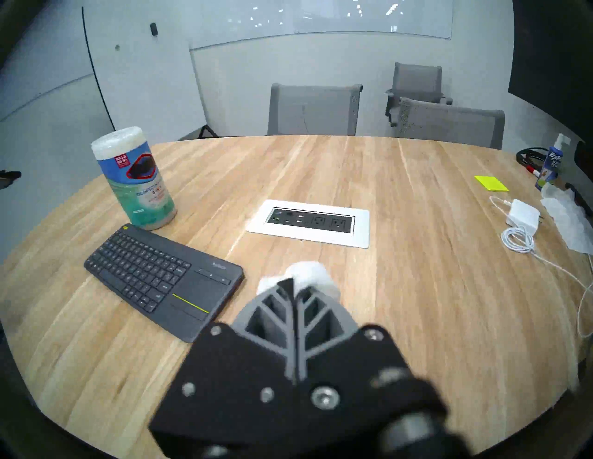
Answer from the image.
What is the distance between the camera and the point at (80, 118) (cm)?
Roughly 151.1 cm from the viewpoint.
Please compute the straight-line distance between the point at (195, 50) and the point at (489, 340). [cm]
My estimate is 333.9 cm.
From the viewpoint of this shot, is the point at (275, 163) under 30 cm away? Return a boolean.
False
